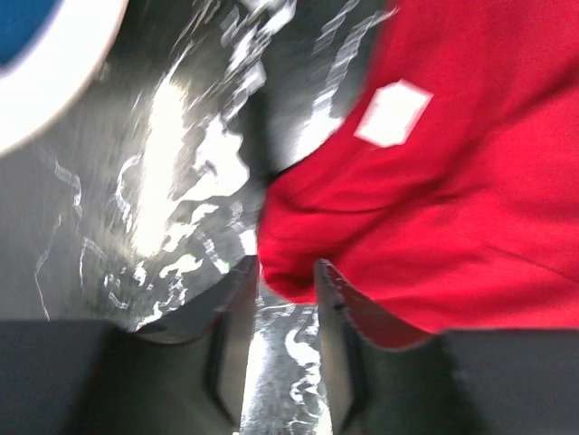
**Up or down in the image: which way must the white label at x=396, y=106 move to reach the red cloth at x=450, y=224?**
down

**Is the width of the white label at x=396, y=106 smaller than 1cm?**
no

